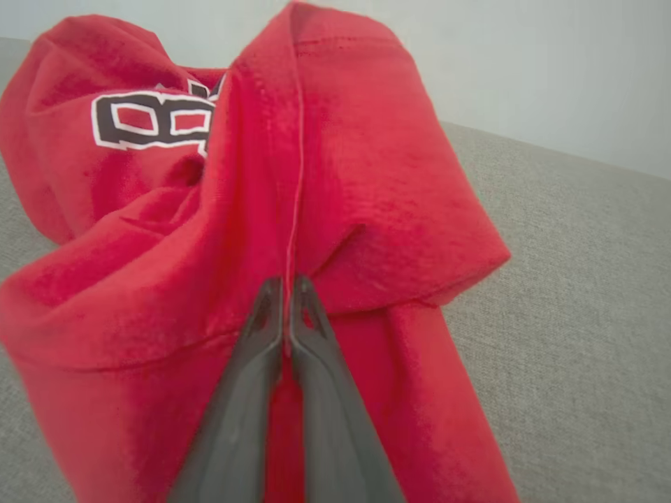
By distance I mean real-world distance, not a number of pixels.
Straight-line distance, the spot at 266,75 to the spot at 82,71? Roughly is fine.
=> Roughly 10 cm in a straight line.
Straight-line distance, the spot at 625,256 to the spot at 547,56? Roughly is fine.
=> Roughly 31 cm in a straight line.
Straight-line distance, the spot at 479,68 to the spot at 535,321? Roughly is fine.
=> Roughly 38 cm in a straight line.
the spot at 479,68 vs the spot at 97,74, which is further away
=> The spot at 479,68 lies farther out.
The spot at 266,75 further away than the spot at 535,321? Answer yes or no.
=> no
distance from camera to the spot at 625,256? Roughly is fine.
=> Estimated at 20 cm.
How far into the scene is the spot at 82,71, counting from the camera? Roughly is fine.
=> Roughly 14 cm.
Estimate how far from the lens the spot at 547,56 is. Roughly is fine.
=> Depth: 41 cm.
